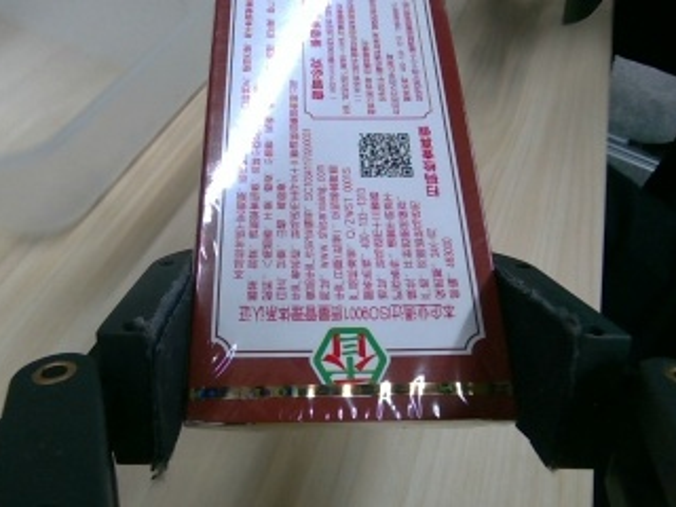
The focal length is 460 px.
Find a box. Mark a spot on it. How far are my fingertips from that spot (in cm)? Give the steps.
Where the fingertips would meet: pixel (337, 284), depth ≈ 11.4 cm
Box: pixel (341, 212), depth ≈ 8.5 cm
Ahead = object depth − fingertip depth = 8.5 − 11.4 = -2.9 cm
Right of the fingertips ≈ -0.2 cm
Down from the fingertips ≈ -1.5 cm
Straight-line distance = √(ahead² + right² + down²) = √((-2.9)² + (-0.2)² + (-1.5)²) = 3.3 cm
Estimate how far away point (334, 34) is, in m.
0.103
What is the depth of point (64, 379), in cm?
6.0
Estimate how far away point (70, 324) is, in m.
0.164
